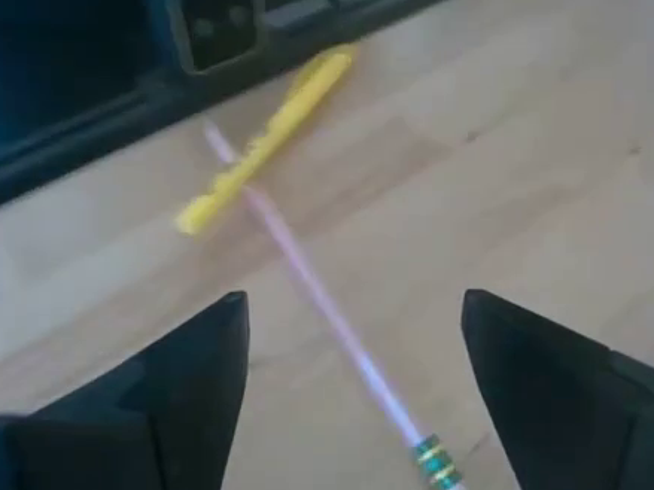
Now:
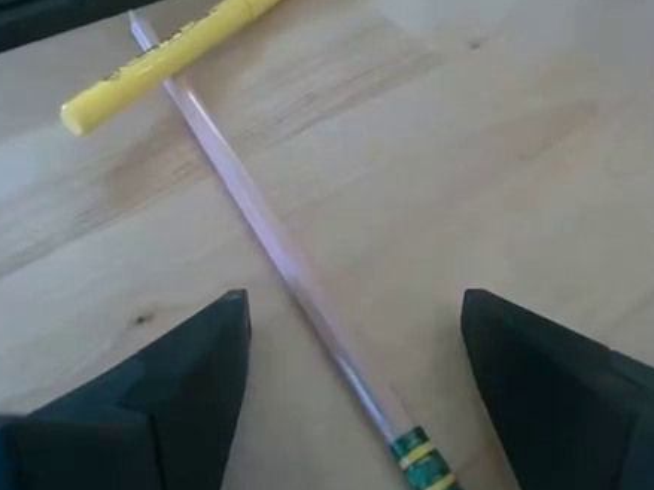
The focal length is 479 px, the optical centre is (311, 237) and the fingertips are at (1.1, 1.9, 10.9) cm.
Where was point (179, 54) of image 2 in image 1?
[254, 166]
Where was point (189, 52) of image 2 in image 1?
[260, 163]
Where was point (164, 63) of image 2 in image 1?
[245, 175]
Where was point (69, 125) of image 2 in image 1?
[183, 230]
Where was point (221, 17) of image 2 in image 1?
[277, 131]
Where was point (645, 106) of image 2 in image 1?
[600, 187]
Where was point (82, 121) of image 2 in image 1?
[194, 227]
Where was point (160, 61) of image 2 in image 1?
[242, 174]
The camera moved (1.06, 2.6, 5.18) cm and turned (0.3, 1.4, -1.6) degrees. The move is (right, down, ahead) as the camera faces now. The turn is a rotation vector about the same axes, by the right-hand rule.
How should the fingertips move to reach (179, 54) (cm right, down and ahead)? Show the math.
Match in image 1: (254, 166)
Lens distortion: small
Without the rotation = (254, 166) rotated by (-0.3, -1.4, 1.6) degrees = (244, 167)
Parallax in y = 167 - 54 = 113 px
Pixels from centre = 167 - 237 = -70 px
Depth = (focal length · move down - pixels from centre · move ahead) / parallax = (479 · 2.6 - (-70) · 5.18) / 113 = (1245.4 - (-362.6)) / 113 = 1608 / 113 = 14.2 cm
Right of the camera = (x - centre x) · depth / focal length = (179 - 311) · 14.2 / 479 = -3.9 cm
Down from the camera = (y - centre y) · depth / focal length = (54 - 237) · 14.2 / 479 = -5.4 cm
From the fingertips = (right, down, depth) - fingertips = (-3.9, -5.4, 14.2) - (1.1, 1.9, 10.9) = (-5.0, -7.3, 3.3) cm
If I closed now, would that point be between the fingertips? no
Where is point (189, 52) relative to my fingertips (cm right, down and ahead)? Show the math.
Match in image 1: (260, 163)
Lens distortion: small
Without the rotation = (260, 163) rotated by (-0.3, -1.4, 1.6) degrees = (250, 164)
Parallax in y = 164 - 52 = 112 px
Pixels from centre = 164 - 237 = -73 px
Depth = (focal length · move down - pixels from centre · move ahead) / parallax = (479 · 2.6 - (-73) · 5.18) / 112 = (1245.4 - (-378.14)) / 112 = 1623.54 / 112 = 14.5 cm
Right of the camera = (x - centre x) · depth / focal length = (189 - 311) · 14.5 / 479 = -3.7 cm
Down from the camera = (y - centre y) · depth / focal length = (52 - 237) · 14.5 / 479 = -5.6 cm
From the fingertips = (right, down, depth) - fingertips = (-3.7, -5.6, 14.5) - (1.1, 1.9, 10.9) = (-4.8, -7.5, 3.6) cm
If I closed now, would that point be between the fingertips? no
